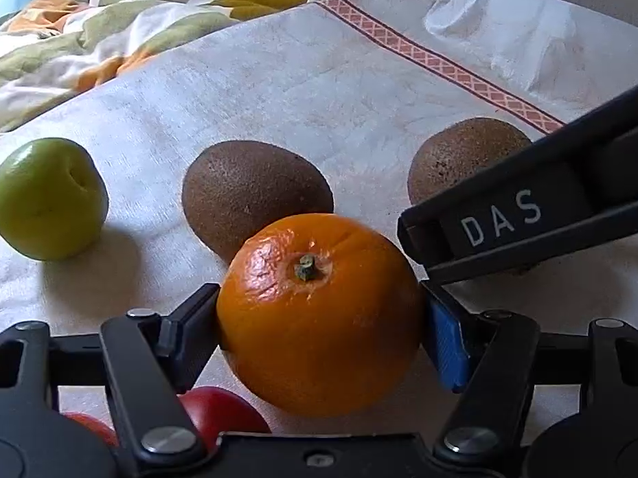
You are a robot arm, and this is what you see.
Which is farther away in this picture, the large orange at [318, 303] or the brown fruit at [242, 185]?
brown fruit
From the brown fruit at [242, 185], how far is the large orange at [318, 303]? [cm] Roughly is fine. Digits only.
8
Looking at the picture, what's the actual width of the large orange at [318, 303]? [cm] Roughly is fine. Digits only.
5
